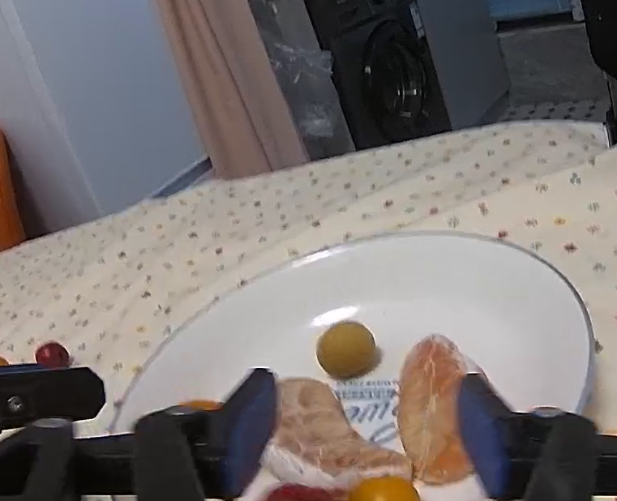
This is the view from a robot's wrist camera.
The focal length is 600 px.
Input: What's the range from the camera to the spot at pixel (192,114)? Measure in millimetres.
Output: 1362 mm
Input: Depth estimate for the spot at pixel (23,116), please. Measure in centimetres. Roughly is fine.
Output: 116 cm
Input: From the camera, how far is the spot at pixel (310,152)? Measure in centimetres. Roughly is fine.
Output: 167 cm
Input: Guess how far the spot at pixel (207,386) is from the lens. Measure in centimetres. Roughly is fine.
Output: 30 cm
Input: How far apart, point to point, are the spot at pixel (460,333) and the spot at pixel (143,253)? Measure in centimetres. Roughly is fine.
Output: 35 cm
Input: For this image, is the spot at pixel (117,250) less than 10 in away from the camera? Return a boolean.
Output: false
